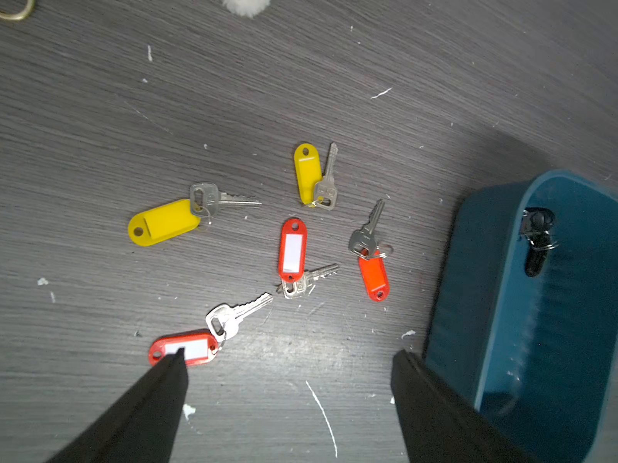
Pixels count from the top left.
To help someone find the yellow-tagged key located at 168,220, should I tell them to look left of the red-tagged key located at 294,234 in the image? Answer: yes
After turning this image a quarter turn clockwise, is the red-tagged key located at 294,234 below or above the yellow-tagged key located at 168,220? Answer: below
